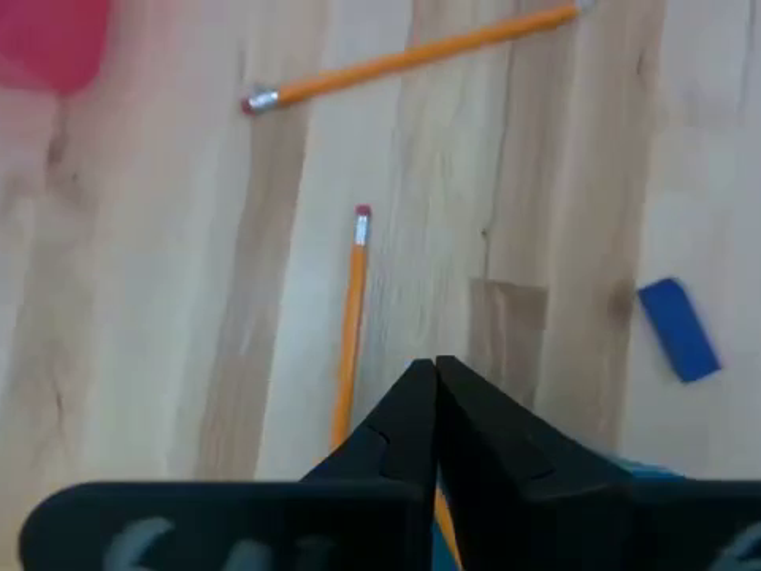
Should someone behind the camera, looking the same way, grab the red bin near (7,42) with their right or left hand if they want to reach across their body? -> right
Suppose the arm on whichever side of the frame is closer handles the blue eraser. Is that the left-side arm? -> no
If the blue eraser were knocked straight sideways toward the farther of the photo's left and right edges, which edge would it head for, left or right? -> left
